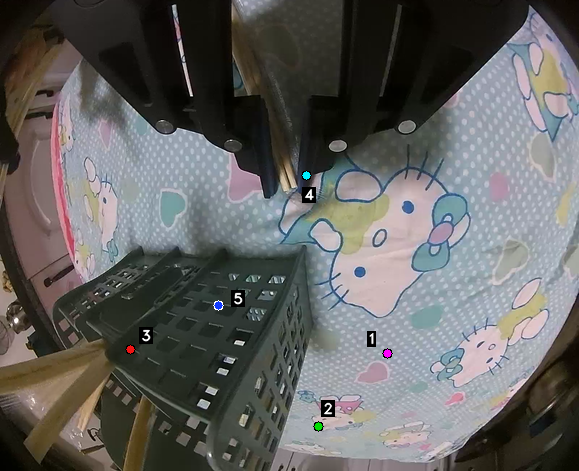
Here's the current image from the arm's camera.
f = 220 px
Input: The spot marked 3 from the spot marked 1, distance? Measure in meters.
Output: Around 0.169m
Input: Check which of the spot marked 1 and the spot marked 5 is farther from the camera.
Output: The spot marked 1
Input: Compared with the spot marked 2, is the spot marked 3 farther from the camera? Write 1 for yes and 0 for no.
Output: 0
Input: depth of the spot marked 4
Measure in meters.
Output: Around 0.099m
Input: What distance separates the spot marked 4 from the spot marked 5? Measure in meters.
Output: Around 0.073m
